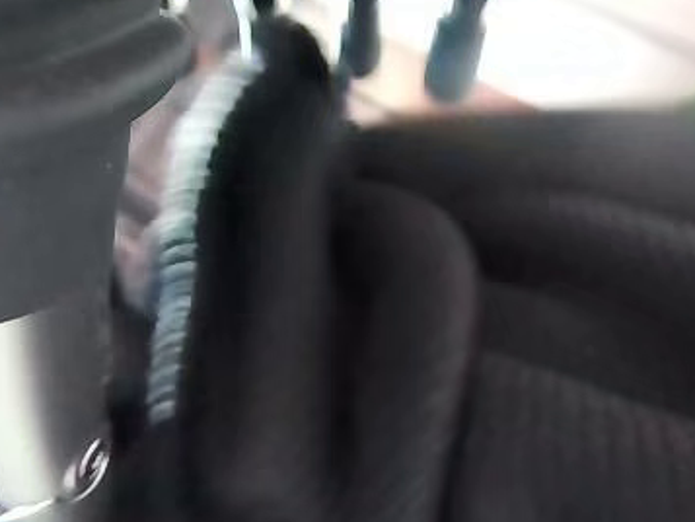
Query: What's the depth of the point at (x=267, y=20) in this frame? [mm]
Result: Close to 120 mm.
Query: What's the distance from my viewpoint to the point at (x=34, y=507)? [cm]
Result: I'd estimate 7.5 cm.
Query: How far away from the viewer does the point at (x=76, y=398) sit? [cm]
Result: 7.2 cm or so.
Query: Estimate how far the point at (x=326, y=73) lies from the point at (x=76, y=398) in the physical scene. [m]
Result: 0.076 m
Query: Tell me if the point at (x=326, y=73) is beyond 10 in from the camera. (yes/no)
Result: No
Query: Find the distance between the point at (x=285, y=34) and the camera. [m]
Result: About 0.119 m from the camera.
